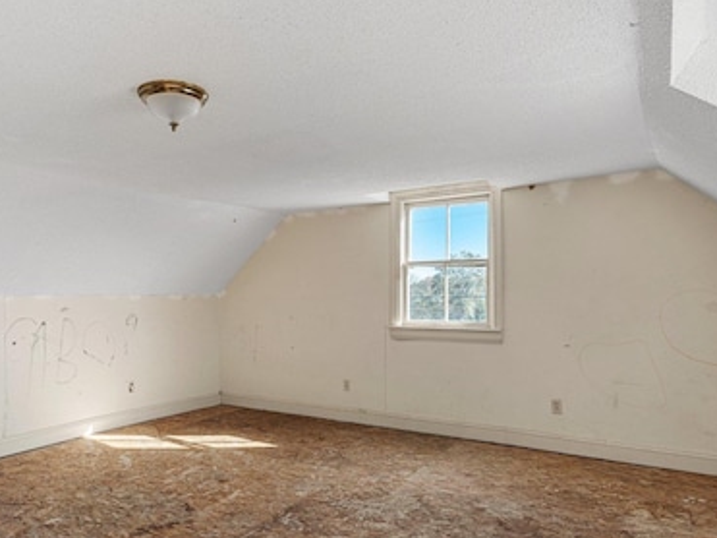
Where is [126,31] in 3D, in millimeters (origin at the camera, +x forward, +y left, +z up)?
(1855, 753, 759)

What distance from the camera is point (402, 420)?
5.39 m

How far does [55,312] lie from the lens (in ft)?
15.3

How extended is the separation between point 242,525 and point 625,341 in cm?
308

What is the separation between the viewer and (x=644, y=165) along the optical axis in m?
4.24

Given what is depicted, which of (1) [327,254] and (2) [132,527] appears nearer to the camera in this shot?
(2) [132,527]

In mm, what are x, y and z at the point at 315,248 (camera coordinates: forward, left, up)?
(5938, 457, 194)

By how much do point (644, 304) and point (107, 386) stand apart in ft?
14.8

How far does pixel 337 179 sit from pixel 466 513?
240cm

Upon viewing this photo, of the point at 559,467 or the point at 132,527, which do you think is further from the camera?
the point at 559,467

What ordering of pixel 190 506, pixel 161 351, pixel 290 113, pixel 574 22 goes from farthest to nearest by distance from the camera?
pixel 161 351 > pixel 190 506 > pixel 290 113 > pixel 574 22

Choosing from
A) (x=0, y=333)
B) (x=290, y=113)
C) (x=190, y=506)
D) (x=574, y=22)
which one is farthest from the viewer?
(x=0, y=333)

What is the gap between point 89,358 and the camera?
493 cm

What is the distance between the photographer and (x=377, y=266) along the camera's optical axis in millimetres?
5577

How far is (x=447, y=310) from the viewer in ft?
17.4

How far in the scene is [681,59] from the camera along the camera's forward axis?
2.04 metres

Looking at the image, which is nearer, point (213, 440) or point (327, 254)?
point (213, 440)

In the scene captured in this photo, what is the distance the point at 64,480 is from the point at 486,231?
3811mm

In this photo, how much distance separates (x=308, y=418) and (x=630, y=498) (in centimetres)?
306

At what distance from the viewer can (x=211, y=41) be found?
1.96 metres

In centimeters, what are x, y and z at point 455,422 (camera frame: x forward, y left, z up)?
(513, -83, -136)

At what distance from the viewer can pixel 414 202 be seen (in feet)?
17.5

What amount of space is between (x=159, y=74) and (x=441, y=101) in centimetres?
121
